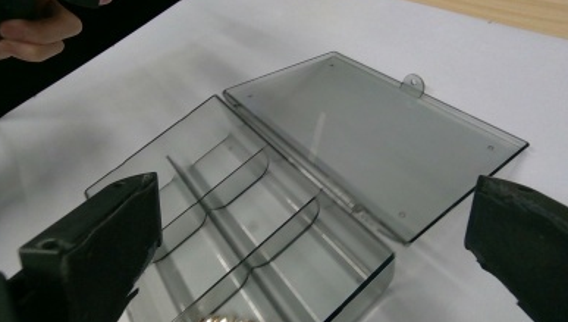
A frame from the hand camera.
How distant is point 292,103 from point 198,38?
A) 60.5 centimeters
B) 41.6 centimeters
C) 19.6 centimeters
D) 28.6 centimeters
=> C
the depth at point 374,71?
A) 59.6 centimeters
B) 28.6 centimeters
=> B
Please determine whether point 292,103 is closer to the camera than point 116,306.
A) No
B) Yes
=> A
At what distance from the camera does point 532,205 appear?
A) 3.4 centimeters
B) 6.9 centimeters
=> B
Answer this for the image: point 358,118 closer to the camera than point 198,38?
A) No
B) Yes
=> B
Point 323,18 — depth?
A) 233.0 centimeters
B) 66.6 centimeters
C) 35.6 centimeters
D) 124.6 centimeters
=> C
